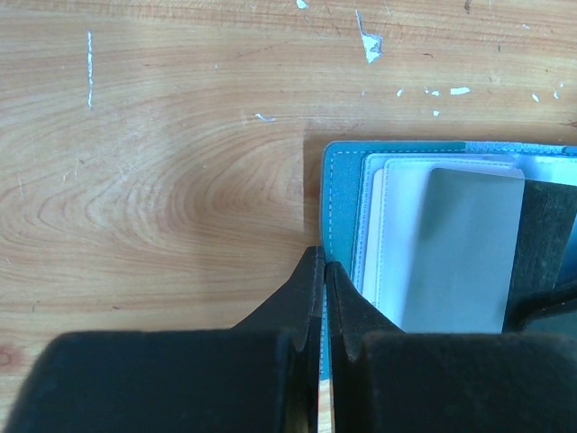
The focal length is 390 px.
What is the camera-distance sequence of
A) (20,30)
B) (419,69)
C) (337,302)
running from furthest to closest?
(419,69)
(20,30)
(337,302)

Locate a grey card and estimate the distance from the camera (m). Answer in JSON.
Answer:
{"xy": [468, 244], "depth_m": 0.145}

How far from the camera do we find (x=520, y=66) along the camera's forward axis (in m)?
0.152

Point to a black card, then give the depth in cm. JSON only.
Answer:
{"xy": [547, 230], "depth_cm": 13.5}

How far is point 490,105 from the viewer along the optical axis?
6.08 inches

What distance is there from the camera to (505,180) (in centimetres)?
13.8

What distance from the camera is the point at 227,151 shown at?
0.141m

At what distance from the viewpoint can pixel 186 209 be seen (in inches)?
5.67

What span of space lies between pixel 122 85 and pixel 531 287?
0.534ft

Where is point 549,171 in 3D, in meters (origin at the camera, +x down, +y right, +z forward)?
(-0.019, 0.112, 0.155)

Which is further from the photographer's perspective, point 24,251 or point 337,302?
point 24,251

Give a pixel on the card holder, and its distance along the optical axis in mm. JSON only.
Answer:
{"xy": [342, 180], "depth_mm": 144}

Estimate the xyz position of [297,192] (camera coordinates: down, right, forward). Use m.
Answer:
(-0.009, 0.004, 0.150)

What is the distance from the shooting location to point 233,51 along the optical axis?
0.133 m

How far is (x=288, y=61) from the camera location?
0.136 metres

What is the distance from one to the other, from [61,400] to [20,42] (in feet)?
0.415

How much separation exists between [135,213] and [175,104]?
4.0 cm

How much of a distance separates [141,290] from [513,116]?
166 millimetres

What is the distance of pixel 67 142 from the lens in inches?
5.18

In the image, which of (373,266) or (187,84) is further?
(373,266)
